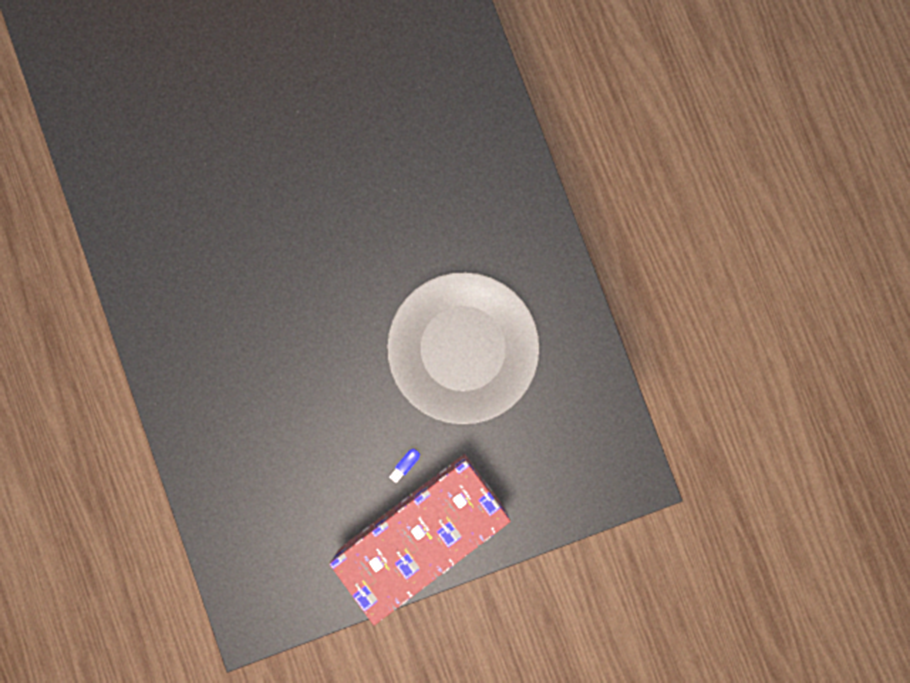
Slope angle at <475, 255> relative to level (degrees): 0
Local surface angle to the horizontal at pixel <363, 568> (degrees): 0
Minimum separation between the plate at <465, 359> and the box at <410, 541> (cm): 4
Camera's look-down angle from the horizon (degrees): 87
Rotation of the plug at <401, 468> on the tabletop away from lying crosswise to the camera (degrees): 50
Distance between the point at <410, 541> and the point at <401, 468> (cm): 10
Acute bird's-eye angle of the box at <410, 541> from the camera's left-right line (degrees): 37
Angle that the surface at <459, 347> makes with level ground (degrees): 0
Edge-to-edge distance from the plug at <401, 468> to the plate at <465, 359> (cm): 5
